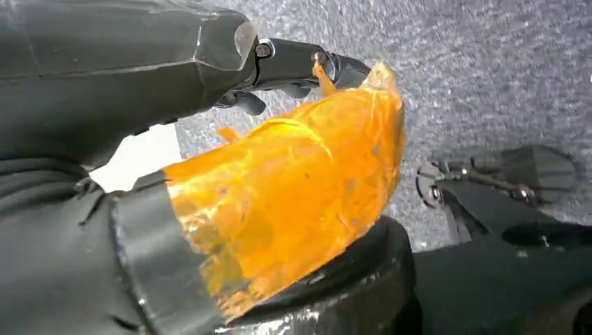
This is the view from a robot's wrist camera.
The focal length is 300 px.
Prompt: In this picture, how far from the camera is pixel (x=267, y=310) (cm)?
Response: around 7.5 centimetres

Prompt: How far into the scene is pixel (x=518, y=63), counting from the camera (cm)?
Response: around 42.9 centimetres

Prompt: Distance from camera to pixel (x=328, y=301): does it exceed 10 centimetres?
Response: no

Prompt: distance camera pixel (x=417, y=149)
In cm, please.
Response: around 54.4 centimetres

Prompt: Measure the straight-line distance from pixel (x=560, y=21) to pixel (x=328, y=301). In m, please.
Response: around 0.519 metres

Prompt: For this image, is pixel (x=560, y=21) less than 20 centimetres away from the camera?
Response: no

